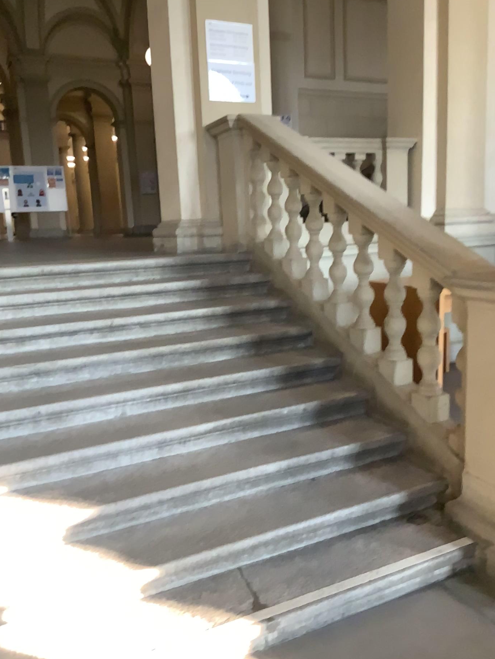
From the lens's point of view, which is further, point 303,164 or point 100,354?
point 303,164

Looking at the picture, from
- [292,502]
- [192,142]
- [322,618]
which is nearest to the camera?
[322,618]

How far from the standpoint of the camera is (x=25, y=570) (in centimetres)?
218

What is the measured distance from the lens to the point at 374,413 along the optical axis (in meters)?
3.28

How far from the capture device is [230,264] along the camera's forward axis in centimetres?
444

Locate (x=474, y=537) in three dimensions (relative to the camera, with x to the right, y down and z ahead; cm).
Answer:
(100, 92, 255)

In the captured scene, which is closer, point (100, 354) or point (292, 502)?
point (292, 502)

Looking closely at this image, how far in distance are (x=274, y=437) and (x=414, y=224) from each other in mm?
1313

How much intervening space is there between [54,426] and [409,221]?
204 centimetres

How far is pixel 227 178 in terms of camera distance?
182 inches

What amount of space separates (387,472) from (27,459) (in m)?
1.72

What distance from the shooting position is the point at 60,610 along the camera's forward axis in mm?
2092

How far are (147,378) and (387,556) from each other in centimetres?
154

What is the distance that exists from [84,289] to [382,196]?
2.00 m

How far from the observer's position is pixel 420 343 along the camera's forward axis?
296cm

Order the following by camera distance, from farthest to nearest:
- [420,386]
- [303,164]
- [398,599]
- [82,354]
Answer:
[303,164], [82,354], [420,386], [398,599]

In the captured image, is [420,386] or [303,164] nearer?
[420,386]

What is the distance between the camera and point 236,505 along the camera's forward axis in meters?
2.61

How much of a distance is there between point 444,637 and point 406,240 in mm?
1767

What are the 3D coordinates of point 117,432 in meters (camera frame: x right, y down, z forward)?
(-0.64, 0.50, 2.83)

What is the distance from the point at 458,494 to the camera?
8.81 feet

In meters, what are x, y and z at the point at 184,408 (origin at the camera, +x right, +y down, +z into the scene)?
(-0.33, 0.41, 3.06)

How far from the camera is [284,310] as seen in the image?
4.02 m
